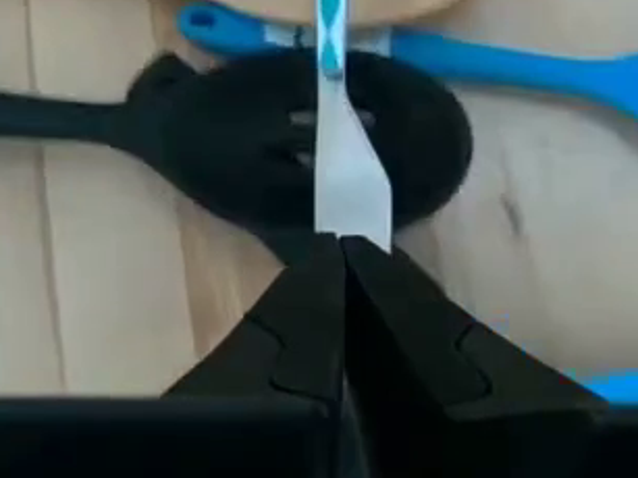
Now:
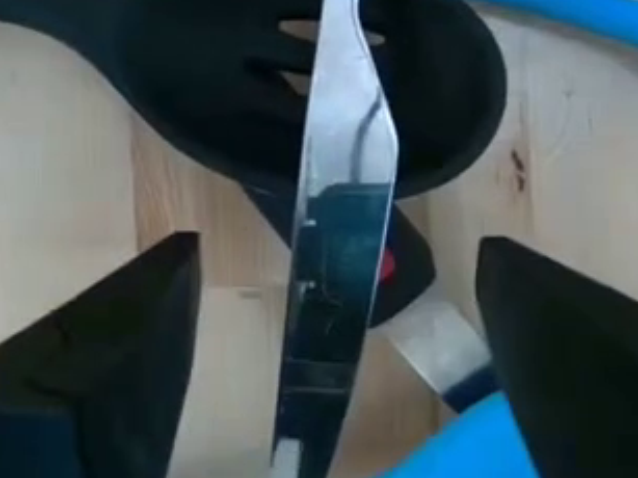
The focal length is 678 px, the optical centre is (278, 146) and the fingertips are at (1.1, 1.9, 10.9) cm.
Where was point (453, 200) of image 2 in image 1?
[461, 247]
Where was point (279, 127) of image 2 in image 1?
[297, 192]
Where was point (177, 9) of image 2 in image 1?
[207, 112]
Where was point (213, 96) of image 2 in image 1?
[241, 175]
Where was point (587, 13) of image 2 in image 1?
[541, 76]
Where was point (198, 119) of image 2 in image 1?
[233, 193]
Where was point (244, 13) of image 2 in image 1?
[259, 110]
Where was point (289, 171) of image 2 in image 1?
[307, 224]
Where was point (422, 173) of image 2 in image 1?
[415, 206]
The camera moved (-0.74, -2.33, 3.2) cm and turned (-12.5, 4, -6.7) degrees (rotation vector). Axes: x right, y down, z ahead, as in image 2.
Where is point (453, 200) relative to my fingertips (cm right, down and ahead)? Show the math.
In image 1: (461, 247)
Lens distortion: small
Without the rotation = (461, 247) rotated by (12.5, -4, 6.7) degrees = (405, 115)
Disparity in y = 115 - 200 = -85 px
Pixels from centre = 115 - 146 = -31 px
Depth = (focal length × move down - pixels from centre × move ahead) / disparity = (678 × (-2.33) - (-31) × 3.2) / (-85) = (-1579.74 - (-99.2)) / (-85) = -1480.54 / (-85) = 17.4 cm
Right of the camera = (x - centre x) × depth / focal length = (453 - 278) × 17.4 / 678 = 4.5 cm
Down from the camera = (y - centre y) × depth / focal length = (200 - 146) × 17.4 / 678 = 1.4 cm
From the fingertips = (right, down, depth) - fingertips = (4.5, 1.4, 17.4) - (1.1, 1.9, 10.9) = (3.4, -0.5, 6.5) cm
Would closing now pinch that exact spot? no
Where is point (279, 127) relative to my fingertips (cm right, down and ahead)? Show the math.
In image 1: (297, 192)
Lens distortion: small
Without the rotation = (297, 192) rotated by (12.5, -4, 6.7) degrees = (253, 43)
Disparity in y = 43 - 127 = -84 px
Pixels from centre = 43 - 146 = -103 px
Depth = (focal length × move down - pixels from centre × move ahead) / disparity = (678 × (-2.33) - (-103) × 3.2) / (-84) = (-1579.74 - (-329.6)) / (-84) = -1250.14 / (-84) = 14.9 cm
Right of the camera = (x - centre x) × depth / focal length = (279 - 278) × 14.9 / 678 = 0.0 cm
Down from the camera = (y - centre y) × depth / focal length = (127 - 146) × 14.9 / 678 = -0.4 cm
From the fingertips = (right, down, depth) - fingertips = (0.0, -0.4, 14.9) - (1.1, 1.9, 10.9) = (-1.1, -2.3, 4.0) cm
Would closing now pinch that exact spot? no
